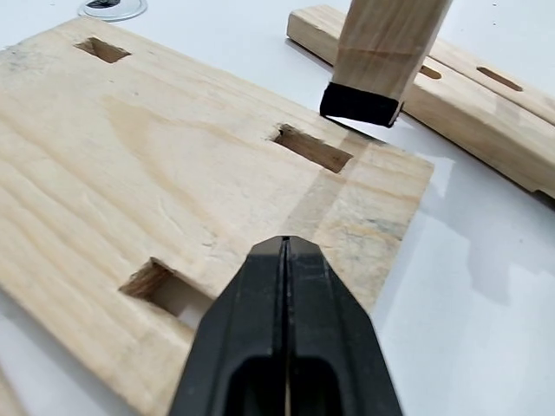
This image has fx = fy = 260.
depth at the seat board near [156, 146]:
12.0 centimetres.
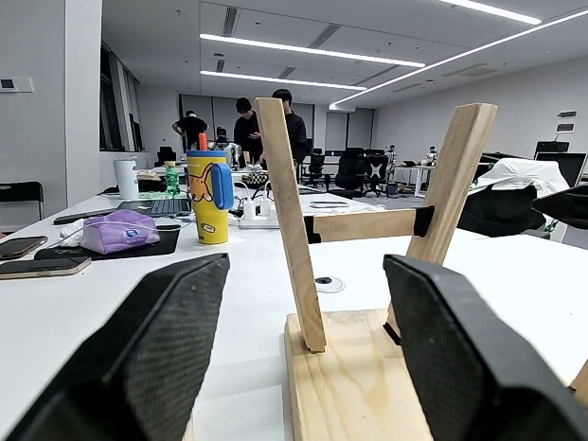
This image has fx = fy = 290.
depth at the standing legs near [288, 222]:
23.0 centimetres.
